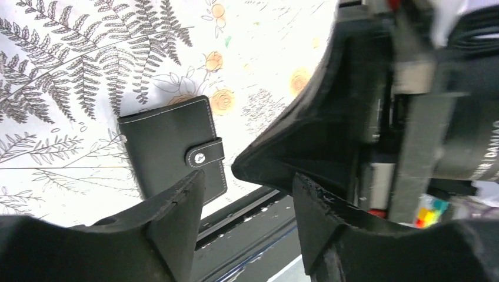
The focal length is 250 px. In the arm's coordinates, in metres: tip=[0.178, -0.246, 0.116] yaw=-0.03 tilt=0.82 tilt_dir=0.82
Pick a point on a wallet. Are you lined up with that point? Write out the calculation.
Wallet: pixel (173, 146)
Where the gripper would land, going straight down: (186, 139)
Offset right in the picture ≈ -0.013 m
Offset up in the picture ≈ -0.003 m
Picture right, in the arm's axes = (cos(yaw), sin(yaw)) = (cos(-0.03), sin(-0.03)) = (1.000, -0.030)
Picture up, in the arm's axes = (-sin(yaw), cos(yaw)) = (0.030, 1.000)
Move = offset right × picture right + offset up × picture up = -0.013 × (1.000, -0.030) + (-0.003) × (0.030, 1.000) = (-0.013, -0.003) m
Goal = tip + move = (0.178, -0.246) + (-0.013, -0.003) = (0.165, -0.249) m
Length of the move = √((-0.013)² + (-0.003)²) = 0.013 m
Lined up (within 0.02 m)? 0.013 < 0.02, so yes
